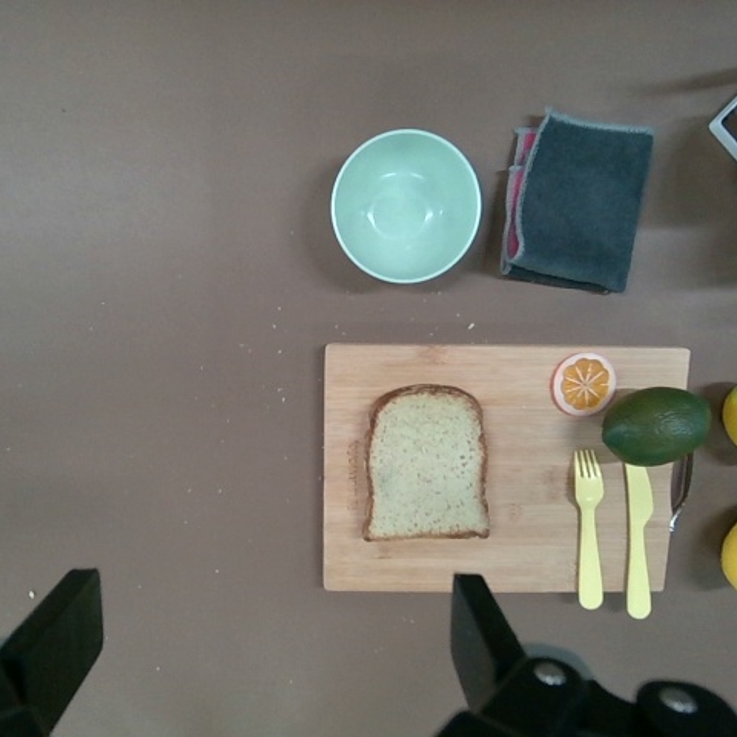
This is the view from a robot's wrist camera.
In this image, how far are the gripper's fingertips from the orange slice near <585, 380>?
44.3 centimetres
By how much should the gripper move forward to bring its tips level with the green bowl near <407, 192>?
36.1 centimetres
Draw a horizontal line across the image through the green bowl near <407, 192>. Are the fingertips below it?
yes
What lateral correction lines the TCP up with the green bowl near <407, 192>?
8.7 centimetres right
